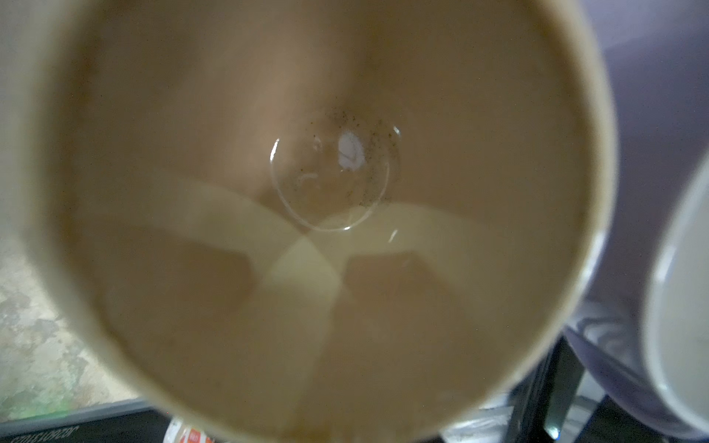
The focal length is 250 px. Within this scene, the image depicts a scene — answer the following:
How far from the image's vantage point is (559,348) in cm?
14.8

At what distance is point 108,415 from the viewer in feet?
0.527

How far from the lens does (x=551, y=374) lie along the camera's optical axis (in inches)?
5.95

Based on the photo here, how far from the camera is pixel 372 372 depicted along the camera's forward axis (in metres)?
0.063

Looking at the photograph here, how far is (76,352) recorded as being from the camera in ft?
0.483

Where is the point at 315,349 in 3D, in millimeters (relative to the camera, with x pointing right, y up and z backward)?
(-7, -35, -68)

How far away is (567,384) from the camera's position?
14.5cm

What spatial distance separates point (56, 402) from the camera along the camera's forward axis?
0.514 feet

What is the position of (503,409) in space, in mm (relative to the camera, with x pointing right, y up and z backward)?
(112, -126, -170)

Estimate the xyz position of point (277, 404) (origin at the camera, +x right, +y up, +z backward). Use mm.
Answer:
(-13, -38, -52)

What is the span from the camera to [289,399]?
5.5 cm

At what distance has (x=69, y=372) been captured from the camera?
15.1cm
